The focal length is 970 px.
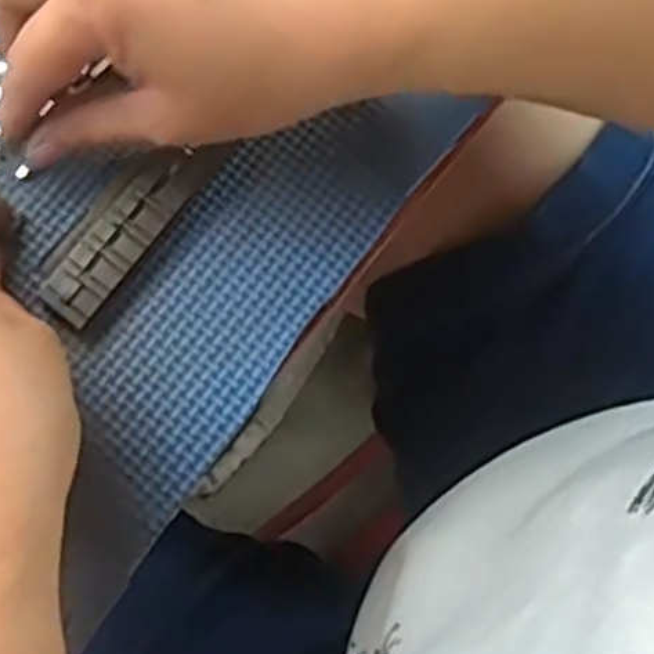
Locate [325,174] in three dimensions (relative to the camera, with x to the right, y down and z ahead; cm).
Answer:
(-0.1, -5.3, 33.7)

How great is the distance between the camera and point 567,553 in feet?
1.008

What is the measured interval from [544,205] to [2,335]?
272mm

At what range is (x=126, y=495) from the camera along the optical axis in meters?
0.309

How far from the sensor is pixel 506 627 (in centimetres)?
30.4

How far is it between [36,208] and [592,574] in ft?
0.668

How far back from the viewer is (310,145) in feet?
1.100

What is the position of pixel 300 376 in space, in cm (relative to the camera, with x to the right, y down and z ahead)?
(-3.3, 5.3, 108.4)

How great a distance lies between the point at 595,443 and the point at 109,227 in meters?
0.215

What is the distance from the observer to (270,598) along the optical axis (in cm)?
52.1

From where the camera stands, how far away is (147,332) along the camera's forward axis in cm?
32.3

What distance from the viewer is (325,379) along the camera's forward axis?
1068 millimetres

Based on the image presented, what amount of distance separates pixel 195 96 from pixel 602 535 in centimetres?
16.7

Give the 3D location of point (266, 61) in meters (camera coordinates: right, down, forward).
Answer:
(-0.017, -0.073, 0.264)

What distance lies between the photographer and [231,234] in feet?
1.096

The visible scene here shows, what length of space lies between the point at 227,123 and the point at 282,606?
319 mm

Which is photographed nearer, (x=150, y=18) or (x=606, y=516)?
(x=150, y=18)

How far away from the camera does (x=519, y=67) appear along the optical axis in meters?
0.290

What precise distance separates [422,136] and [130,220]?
0.339 ft
